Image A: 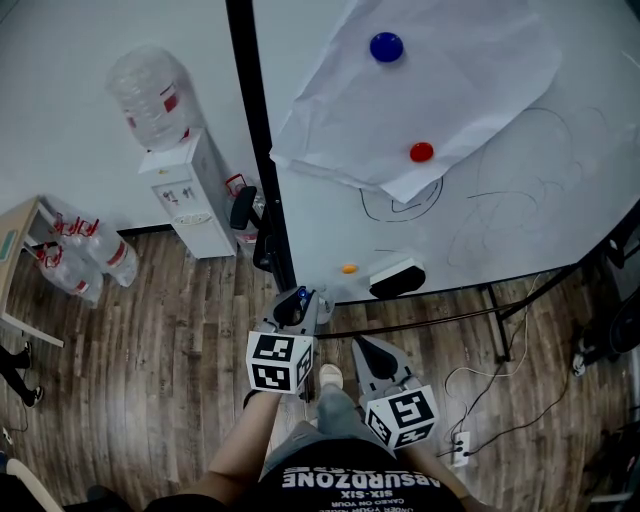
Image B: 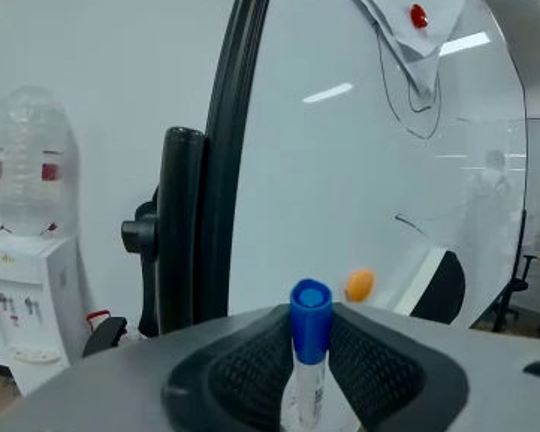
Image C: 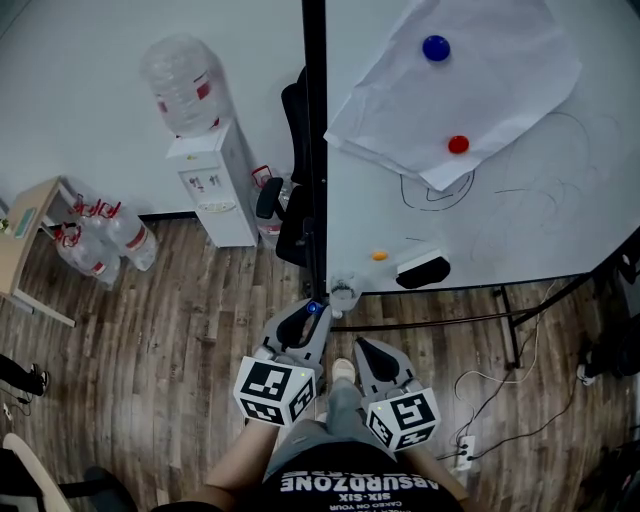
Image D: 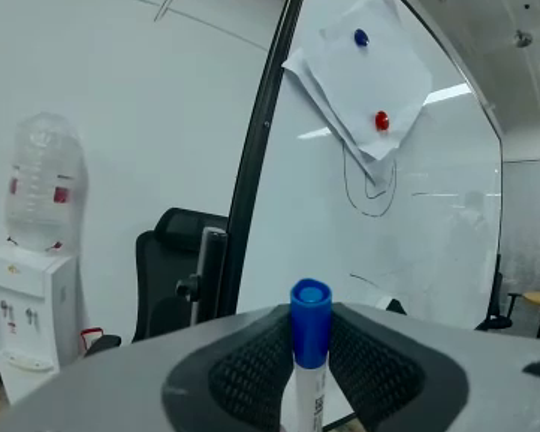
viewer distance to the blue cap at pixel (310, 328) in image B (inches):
4.0
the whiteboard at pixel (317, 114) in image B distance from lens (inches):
5.5
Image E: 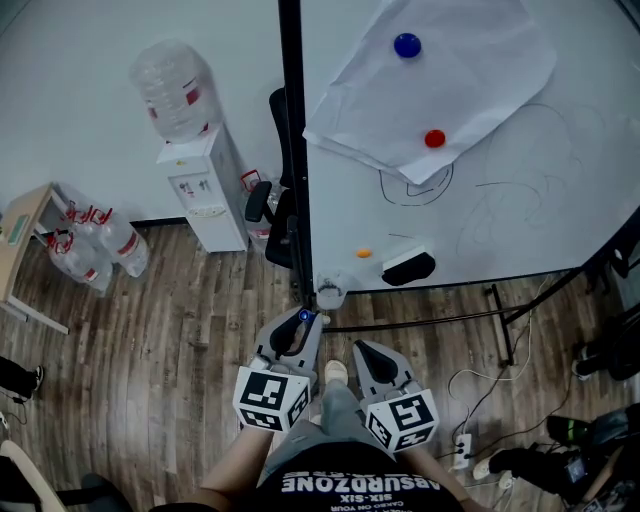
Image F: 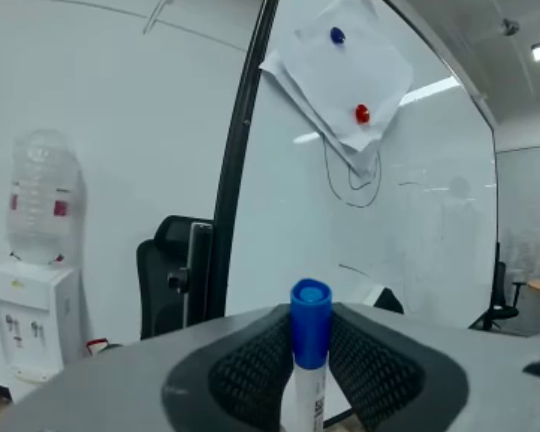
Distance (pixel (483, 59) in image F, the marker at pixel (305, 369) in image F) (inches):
143.0
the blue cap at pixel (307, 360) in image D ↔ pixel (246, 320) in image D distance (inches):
1.6
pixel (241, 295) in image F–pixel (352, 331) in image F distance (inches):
6.8
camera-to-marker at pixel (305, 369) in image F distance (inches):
4.2
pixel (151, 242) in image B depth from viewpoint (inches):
4.2
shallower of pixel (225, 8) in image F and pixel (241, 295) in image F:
pixel (241, 295) in image F
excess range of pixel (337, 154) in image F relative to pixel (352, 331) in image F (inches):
8.2
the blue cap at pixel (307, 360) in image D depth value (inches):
4.1
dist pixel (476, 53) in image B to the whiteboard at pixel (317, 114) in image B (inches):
17.4
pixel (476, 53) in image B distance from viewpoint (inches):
10.0
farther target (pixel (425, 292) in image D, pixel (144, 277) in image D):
pixel (144, 277) in image D
